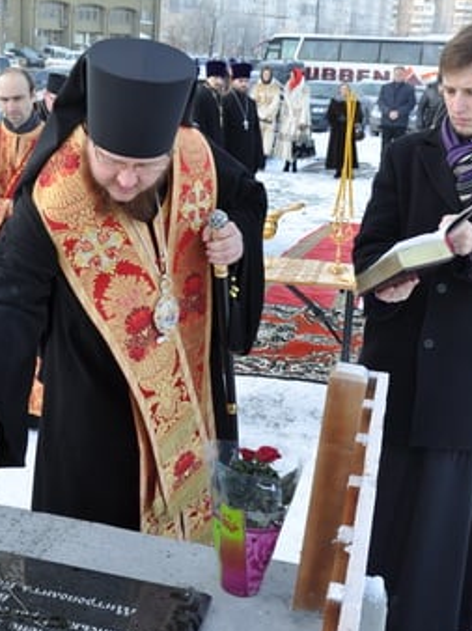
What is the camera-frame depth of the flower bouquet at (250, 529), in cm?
145.6
